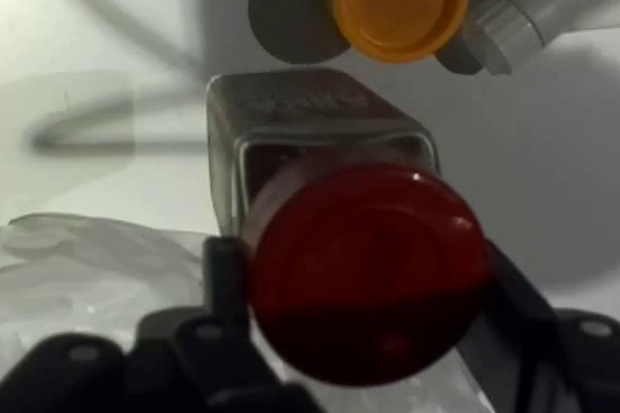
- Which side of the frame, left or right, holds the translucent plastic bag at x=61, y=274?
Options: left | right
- left
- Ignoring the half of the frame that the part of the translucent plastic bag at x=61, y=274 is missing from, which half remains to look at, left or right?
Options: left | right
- left
